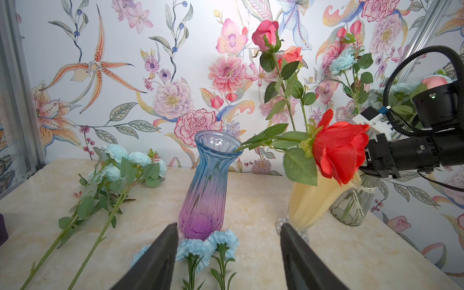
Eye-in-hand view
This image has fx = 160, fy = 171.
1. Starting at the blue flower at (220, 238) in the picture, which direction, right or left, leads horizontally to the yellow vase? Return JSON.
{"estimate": "right"}
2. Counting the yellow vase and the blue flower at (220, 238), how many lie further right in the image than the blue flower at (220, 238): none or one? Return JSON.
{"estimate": "one"}
